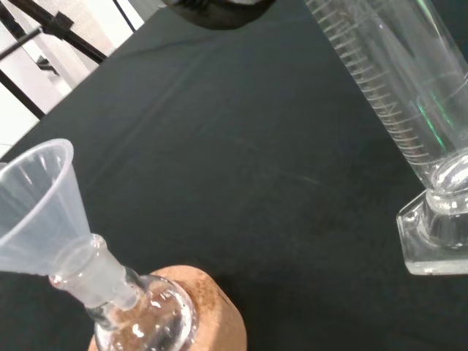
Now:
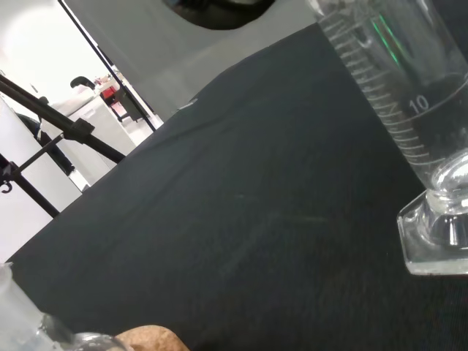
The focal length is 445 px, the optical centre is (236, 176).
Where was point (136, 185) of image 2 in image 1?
[127, 99]
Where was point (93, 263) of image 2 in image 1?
[100, 181]
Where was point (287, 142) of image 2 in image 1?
[283, 88]
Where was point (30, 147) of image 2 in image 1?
out of view
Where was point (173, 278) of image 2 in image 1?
[185, 212]
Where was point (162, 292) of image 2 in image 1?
[177, 223]
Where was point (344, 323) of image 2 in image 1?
[334, 275]
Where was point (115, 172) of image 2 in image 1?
[99, 77]
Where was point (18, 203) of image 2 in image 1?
out of view
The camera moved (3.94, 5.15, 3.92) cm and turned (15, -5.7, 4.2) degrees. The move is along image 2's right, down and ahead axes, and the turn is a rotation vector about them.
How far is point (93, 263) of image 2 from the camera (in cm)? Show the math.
In image 1: (100, 181)
Lens distortion: small
With the camera's turn undone = (100, 181) rotated by (-15, 5.7, -4.2) degrees = (148, 308)
Shift in x = 148 - 93 = 55 px
Pixels from centre = 148 - 236 = -88 px
Depth = (focal length * move right - pixels from centre * move ahead) / shift = (445 * 3.94 - (-88) * 3.92) / 55 = (1753.3 - (-344.96)) / 55 = 2098.26 / 55 = 38.2 cm
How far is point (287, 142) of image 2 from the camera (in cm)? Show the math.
In image 1: (283, 88)
Lens distortion: small
With the camera's turn undone = (283, 88) rotated by (-15, 5.7, -4.2) degrees = (325, 200)
Shift in y = 200 - 142 = 58 px
Pixels from centre = 200 - 176 = 24 px
Depth = (focal length * move down - pixels from centre * move ahead) / shift = (445 * 5.15 - 24 * 3.92) / 58 = (2291.75 - 94.08) / 58 = 2197.67 / 58 = 37.9 cm
